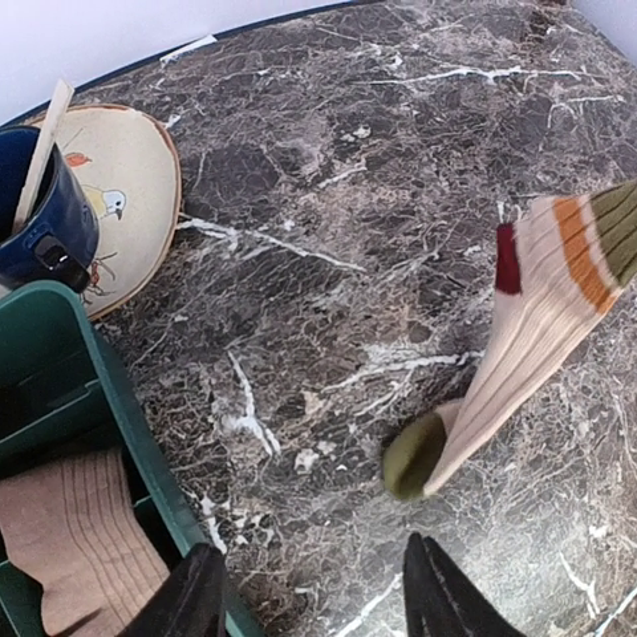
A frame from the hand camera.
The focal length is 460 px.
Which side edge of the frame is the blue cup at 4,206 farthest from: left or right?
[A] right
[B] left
A
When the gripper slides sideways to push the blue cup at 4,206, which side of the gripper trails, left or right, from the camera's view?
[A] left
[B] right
B
